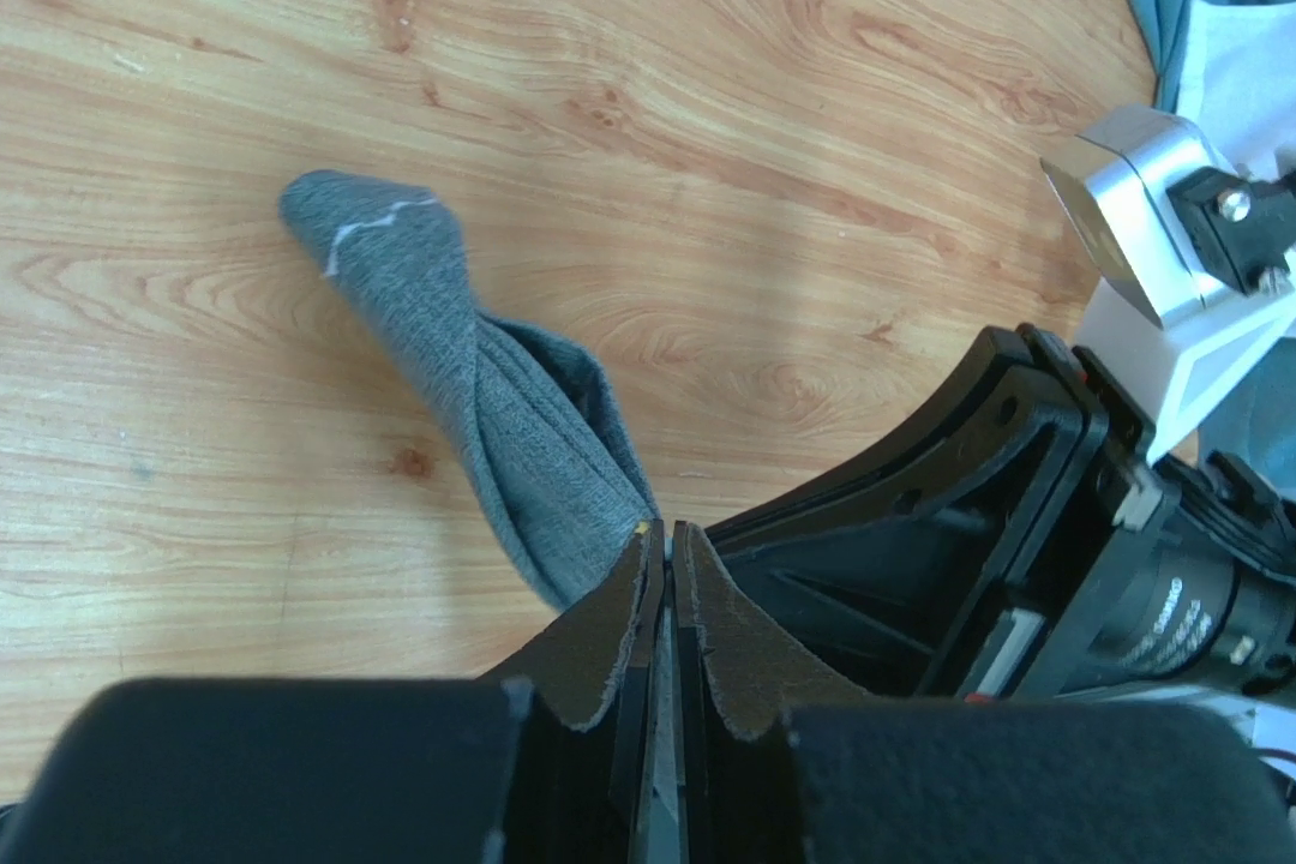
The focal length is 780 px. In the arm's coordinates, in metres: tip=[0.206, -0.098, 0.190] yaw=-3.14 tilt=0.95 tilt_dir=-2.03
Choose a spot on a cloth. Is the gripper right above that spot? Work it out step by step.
Cloth: pixel (509, 382)
Going straight down, the gripper lands at: (481, 481)
Error right in the image ≈ 0.009 m
Error up in the image ≈ 0.031 m
Image right, in the arm's axes = (cos(yaw), sin(yaw)) = (cos(-3.14), sin(-3.14)) = (-1.000, -0.002)
Image up, in the arm's axes = (-sin(yaw), cos(yaw)) = (0.002, -1.000)
Move = error right · image right + error up · image up = 0.009 · (-1.000, -0.002) + 0.031 · (0.002, -1.000) = (-0.009, -0.031) m
Goal = tip + move = (0.206, -0.098) + (-0.009, -0.031) = (0.197, -0.129) m
Distance to move = √((-0.009)² + (-0.031)²) = 0.032 m
Lined up (within 0.02 m)? 0.032 ≥ 0.02, so no
